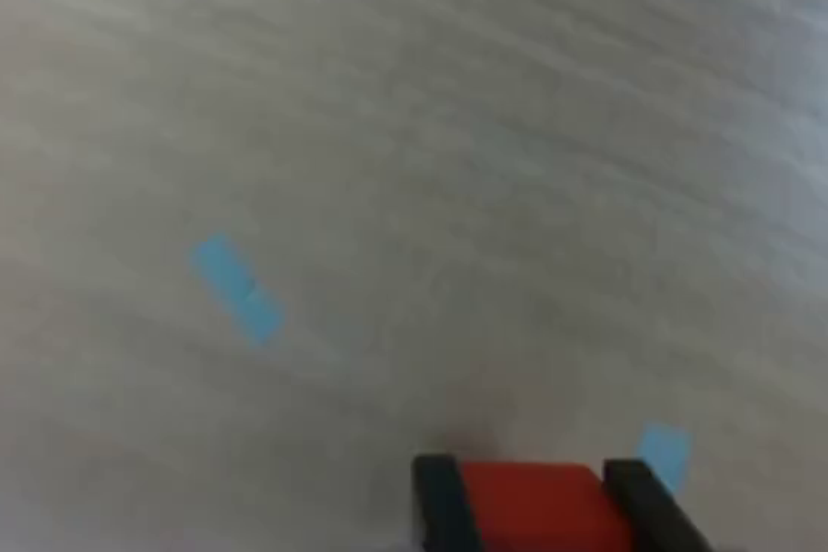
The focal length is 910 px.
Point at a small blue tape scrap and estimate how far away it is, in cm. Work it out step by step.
Pixel: (217, 260)
Edge pixels: (203, 243), (272, 333)
Size in the image = √((272 - 203)² + (333 - 243)²) = 113 px
True size ≈ 2.3 cm
Depth = focal length × true size / size in the image = 910 × 2.3 / 113 = 18.5 cm
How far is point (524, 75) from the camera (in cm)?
17.4
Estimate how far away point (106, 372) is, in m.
0.19
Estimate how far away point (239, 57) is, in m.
0.17
